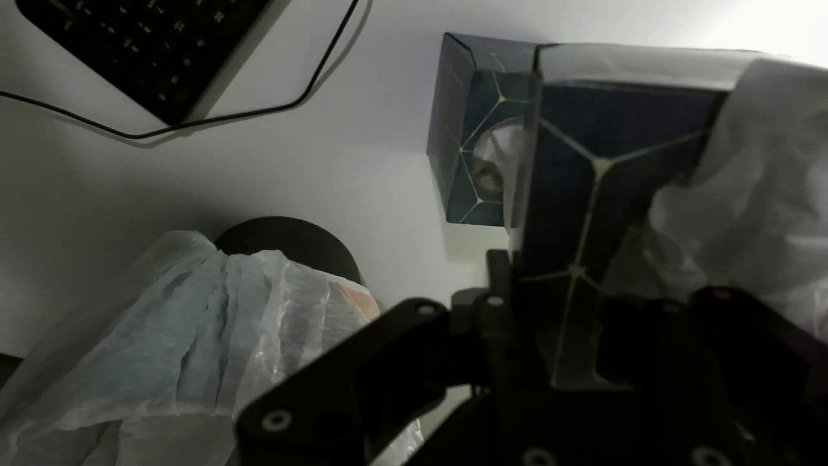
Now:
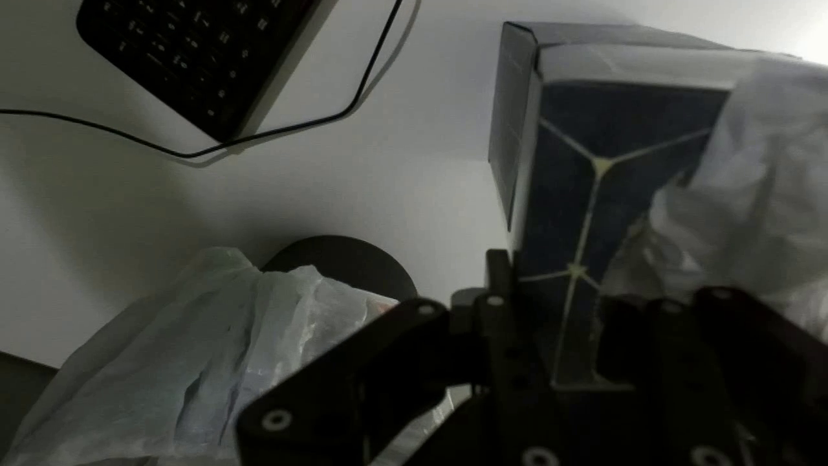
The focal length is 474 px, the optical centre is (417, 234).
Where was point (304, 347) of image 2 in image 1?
[281, 322]
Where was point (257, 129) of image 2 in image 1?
[208, 114]
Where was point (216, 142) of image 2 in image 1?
[165, 125]
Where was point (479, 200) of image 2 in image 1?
[416, 188]
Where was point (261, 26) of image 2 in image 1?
[218, 18]
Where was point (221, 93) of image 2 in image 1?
[174, 79]
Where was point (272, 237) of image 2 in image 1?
[218, 218]
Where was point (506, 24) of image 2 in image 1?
[446, 35]
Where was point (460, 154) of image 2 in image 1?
[402, 146]
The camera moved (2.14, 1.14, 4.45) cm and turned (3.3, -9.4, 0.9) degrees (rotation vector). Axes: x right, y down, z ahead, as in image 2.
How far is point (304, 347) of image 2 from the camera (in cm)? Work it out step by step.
Match in image 1: (281, 322)
Lens distortion: small
With the camera's turn undone = (281, 322) rotated by (-3.3, 9.4, -0.9) degrees = (363, 349)
Parallax in x = 363 - 304 = 59 px
Pixels from centre = 363 - 417 = -54 px
Depth = (focal length · move right - pixels from centre · move ahead) / parallax = (474 · 2.14 - (-54) · 4.45) / 59 = (1014.36 - (-240.3)) / 59 = 1254.66 / 59 = 21.3 cm
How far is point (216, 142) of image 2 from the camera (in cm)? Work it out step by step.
Match in image 1: (165, 125)
Lens distortion: small
With the camera's turn undone = (165, 125) rotated by (-3.3, 9.4, -0.9) degrees = (258, 163)
Parallax in x = 258 - 216 = 42 px
Pixels from centre = 258 - 417 = -159 px
Depth = (focal length · move right - pixels from centre · move ahead) / parallax = (474 · 2.14 - (-159) · 4.45) / 42 = (1014.36 - (-707.55)) / 42 = 1721.91 / 42 = 41.0 cm
